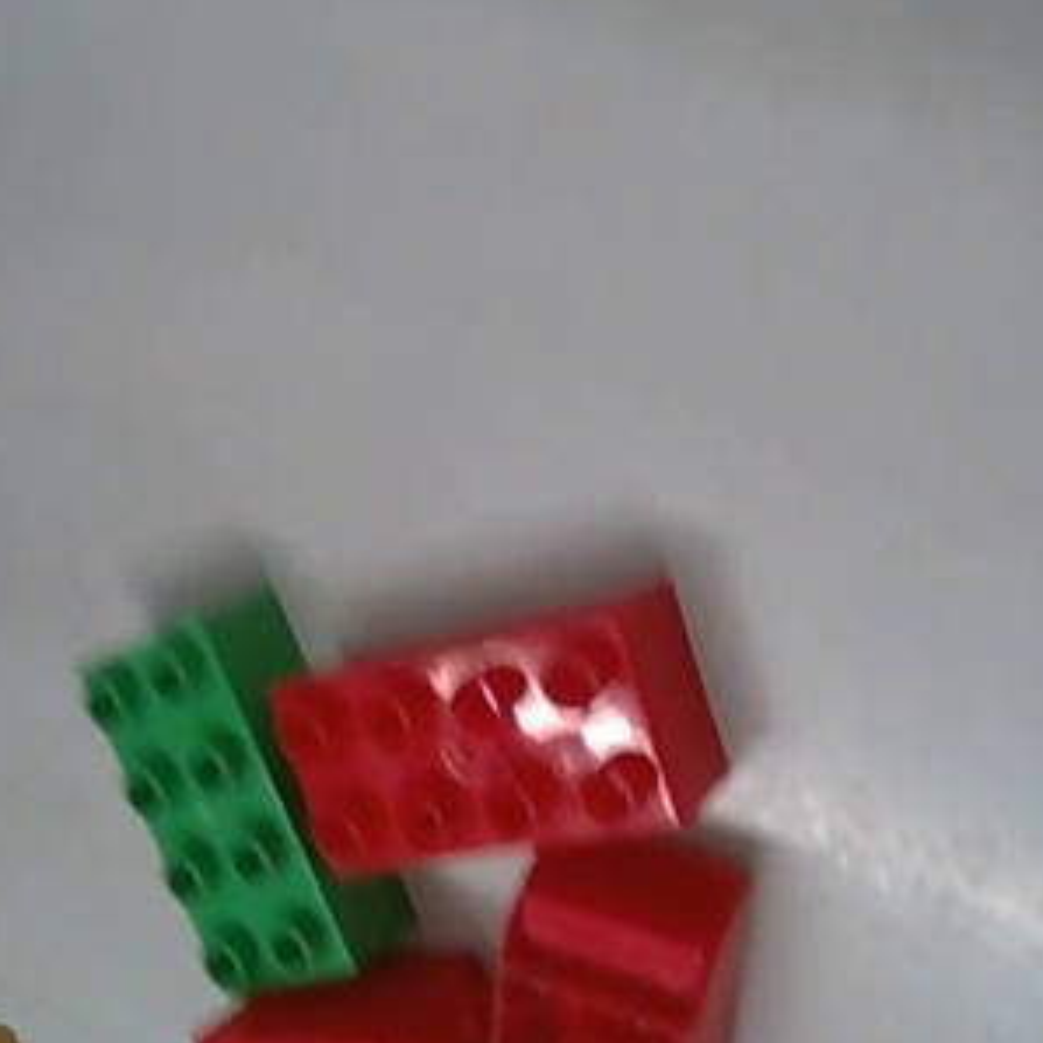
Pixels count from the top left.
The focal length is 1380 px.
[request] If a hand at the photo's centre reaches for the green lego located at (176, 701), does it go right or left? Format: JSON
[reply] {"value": "left"}
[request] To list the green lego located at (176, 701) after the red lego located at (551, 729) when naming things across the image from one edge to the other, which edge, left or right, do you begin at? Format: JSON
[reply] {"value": "right"}
